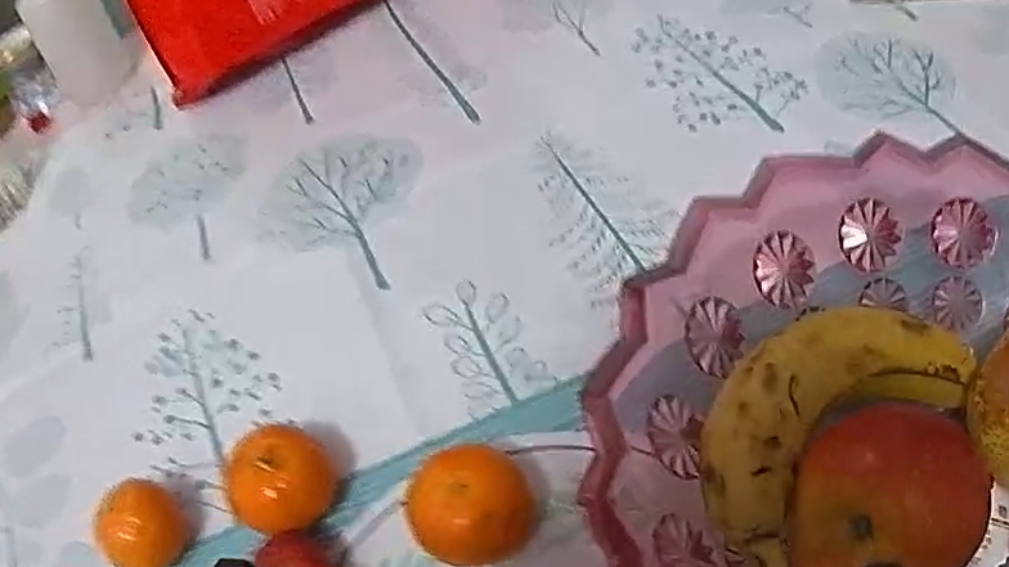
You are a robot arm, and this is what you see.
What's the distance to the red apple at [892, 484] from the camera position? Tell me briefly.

From the viewpoint of this photo, the red apple at [892, 484] is 22.4 cm away.

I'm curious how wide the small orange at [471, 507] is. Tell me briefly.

Edge to edge, the small orange at [471, 507] spans 4.5 cm.

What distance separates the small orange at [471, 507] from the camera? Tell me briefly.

Measured from the camera, the small orange at [471, 507] is 26.8 cm away.

